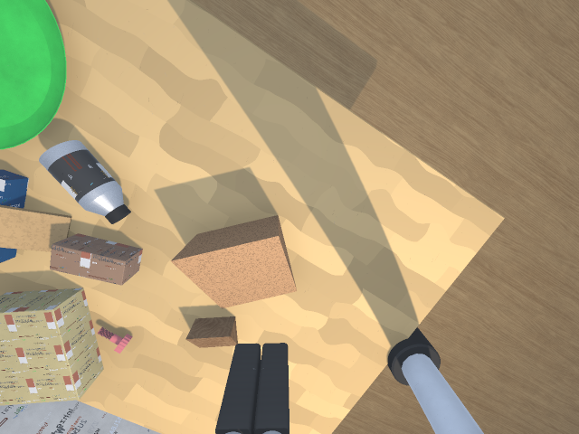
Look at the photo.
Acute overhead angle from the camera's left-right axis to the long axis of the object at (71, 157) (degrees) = 54°
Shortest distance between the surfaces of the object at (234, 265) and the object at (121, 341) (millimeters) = 156 mm
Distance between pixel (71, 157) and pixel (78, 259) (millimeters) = 139 mm
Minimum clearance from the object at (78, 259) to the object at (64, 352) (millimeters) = 53 mm
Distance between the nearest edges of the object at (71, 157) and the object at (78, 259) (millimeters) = 40 mm
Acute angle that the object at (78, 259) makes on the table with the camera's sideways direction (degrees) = 16°
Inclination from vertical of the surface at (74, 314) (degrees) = 0°
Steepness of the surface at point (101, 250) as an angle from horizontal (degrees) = 89°
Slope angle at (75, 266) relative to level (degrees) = 0°
